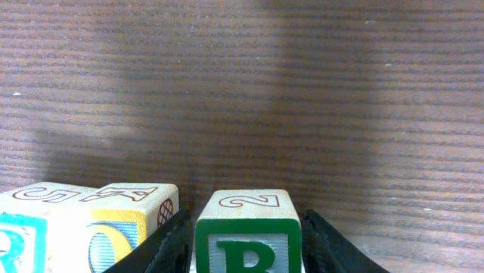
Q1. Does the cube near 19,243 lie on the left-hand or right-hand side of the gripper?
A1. left

